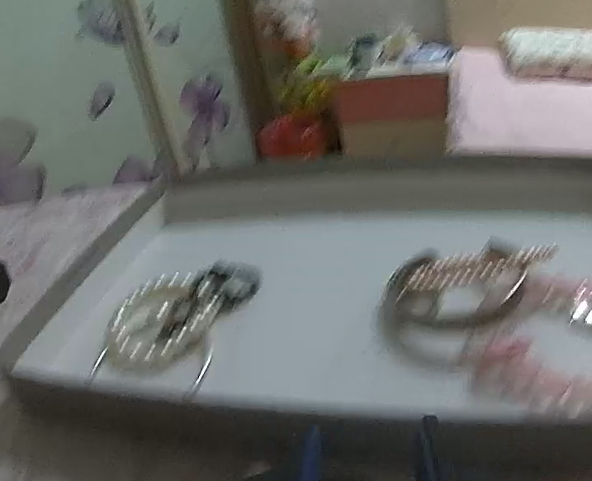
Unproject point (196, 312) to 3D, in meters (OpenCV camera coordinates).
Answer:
(-0.052, 0.036, 0.256)

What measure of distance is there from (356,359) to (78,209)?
364mm

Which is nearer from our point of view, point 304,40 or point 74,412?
point 74,412

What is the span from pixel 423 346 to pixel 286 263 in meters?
0.109

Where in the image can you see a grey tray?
[370,408]

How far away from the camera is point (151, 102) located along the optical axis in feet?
5.212

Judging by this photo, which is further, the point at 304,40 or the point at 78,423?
the point at 304,40

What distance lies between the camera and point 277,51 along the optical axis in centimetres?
211.8

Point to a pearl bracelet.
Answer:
(159,326)

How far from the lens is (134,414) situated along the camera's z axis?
0.630ft

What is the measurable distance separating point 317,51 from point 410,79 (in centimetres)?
51.3

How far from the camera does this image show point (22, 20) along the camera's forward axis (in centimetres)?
106.8

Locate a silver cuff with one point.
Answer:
(452, 301)

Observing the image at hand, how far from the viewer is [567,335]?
19.6cm

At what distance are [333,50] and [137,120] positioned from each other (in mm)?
1033

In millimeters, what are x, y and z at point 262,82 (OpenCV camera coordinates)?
(-175, -759, 2357)

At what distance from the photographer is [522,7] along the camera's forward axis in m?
1.765

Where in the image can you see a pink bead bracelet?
(560, 354)

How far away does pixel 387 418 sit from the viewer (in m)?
0.147

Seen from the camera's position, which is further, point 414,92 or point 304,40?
point 304,40

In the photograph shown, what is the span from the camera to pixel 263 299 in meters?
0.273
